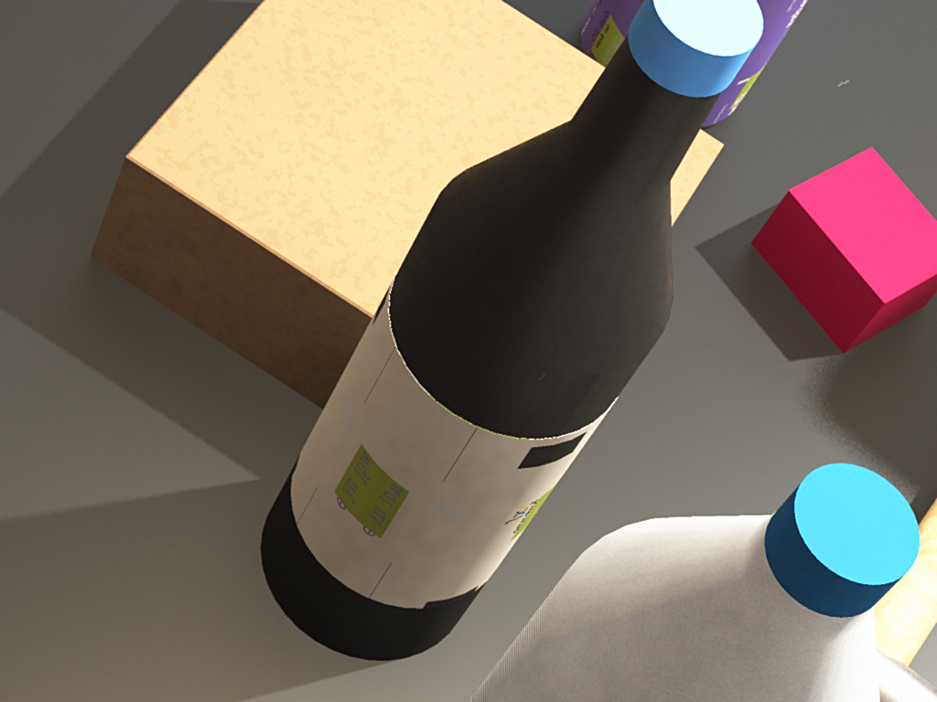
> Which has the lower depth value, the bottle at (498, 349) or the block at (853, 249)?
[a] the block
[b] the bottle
b
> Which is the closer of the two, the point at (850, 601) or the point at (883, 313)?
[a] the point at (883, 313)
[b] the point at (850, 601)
b
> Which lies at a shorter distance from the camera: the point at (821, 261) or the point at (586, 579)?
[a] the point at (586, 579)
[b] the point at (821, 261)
a
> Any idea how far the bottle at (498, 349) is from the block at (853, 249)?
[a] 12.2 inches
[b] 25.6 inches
a
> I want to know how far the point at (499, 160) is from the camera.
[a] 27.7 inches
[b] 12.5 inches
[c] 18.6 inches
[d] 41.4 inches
a
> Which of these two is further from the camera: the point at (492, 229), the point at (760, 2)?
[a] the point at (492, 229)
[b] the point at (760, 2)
b
